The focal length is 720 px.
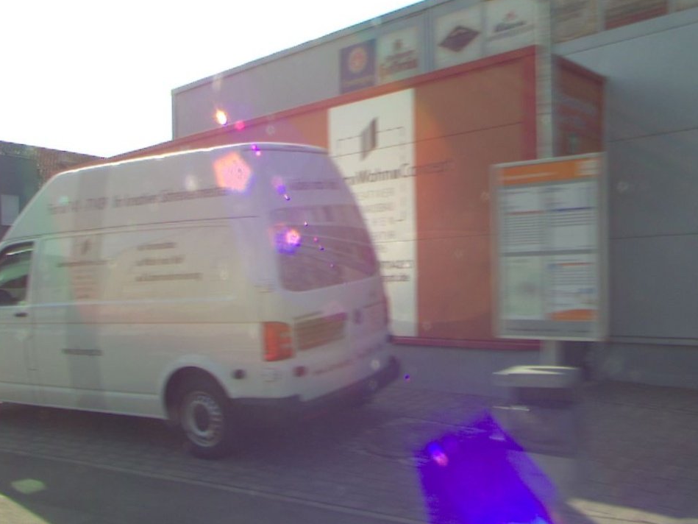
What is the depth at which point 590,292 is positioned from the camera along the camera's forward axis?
336cm

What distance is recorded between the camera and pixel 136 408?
6.17m

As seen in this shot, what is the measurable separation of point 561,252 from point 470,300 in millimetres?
3844

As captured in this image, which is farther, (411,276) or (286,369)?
(411,276)

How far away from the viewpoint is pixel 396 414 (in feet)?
21.4

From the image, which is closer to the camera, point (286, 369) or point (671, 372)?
point (286, 369)

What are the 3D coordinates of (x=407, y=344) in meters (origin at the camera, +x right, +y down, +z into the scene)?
(0.63, 0.85, 7.68)

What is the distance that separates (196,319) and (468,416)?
8.23 ft

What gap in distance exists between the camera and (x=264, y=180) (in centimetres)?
558

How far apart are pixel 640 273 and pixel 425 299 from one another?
2.24m

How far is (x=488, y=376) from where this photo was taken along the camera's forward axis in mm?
6952

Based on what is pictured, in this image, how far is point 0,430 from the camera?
22.5 feet

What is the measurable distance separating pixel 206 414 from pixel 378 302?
1.79 metres

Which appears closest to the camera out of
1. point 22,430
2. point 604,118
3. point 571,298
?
point 571,298

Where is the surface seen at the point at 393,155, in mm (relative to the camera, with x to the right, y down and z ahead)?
(493, -1116, 7968)

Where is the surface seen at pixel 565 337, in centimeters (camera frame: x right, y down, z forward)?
(103, 34, 339)

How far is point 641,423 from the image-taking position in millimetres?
5755

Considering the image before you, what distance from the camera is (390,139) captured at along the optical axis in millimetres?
7999

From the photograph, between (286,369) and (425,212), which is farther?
(425,212)

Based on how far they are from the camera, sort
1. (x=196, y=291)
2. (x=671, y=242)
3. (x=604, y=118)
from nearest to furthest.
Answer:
1. (x=196, y=291)
2. (x=671, y=242)
3. (x=604, y=118)

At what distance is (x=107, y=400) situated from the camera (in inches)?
249

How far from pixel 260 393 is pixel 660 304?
4375mm

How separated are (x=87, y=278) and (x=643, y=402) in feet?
16.5
